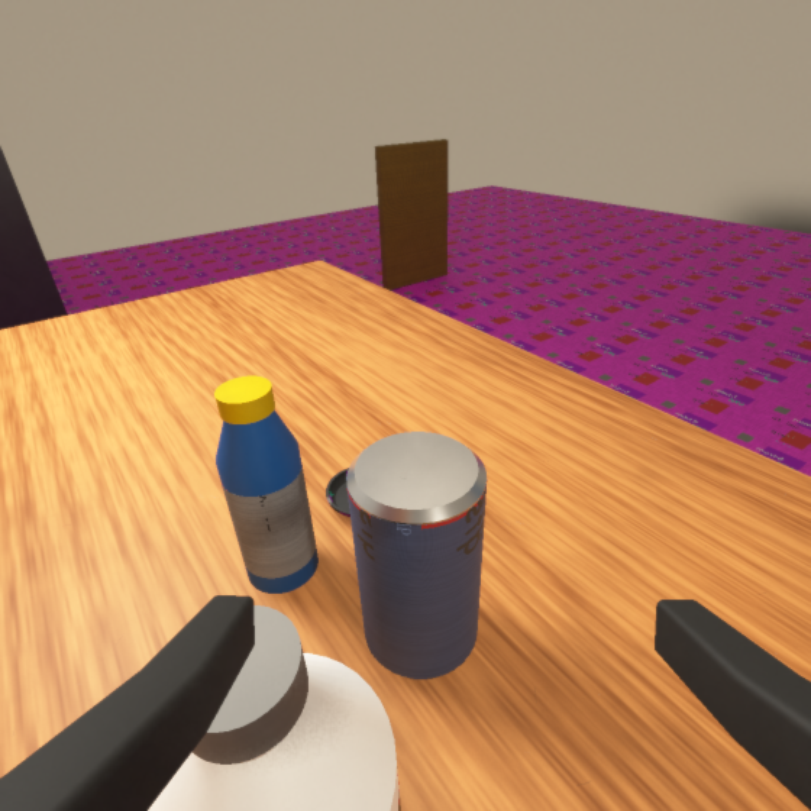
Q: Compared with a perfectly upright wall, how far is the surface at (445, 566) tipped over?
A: 0°
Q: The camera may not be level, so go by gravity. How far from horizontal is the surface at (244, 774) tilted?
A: 57°
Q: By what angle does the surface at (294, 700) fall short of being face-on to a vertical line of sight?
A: 89°
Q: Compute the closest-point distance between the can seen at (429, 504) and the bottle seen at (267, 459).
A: 0.049 meters
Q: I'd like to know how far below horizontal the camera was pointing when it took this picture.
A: 31°
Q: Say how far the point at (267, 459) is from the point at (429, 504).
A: 0.107 meters
